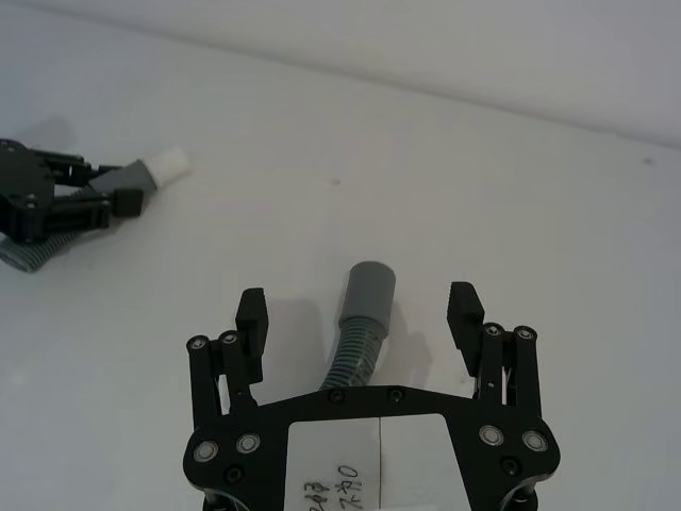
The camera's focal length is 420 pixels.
The photo places point (x=465, y=110) at a depth of 39.8 cm.
With point (x=519, y=218) set to zero depth, point (x=32, y=27) sits at 15.1 cm.
The camera is separated from the collar at (x=369, y=286) by 23.7 cm.
In this image, the depth of point (x=483, y=17) is roughly 33.7 cm.
Along the camera's viewing axis, point (x=626, y=310) is 27.1 cm out.
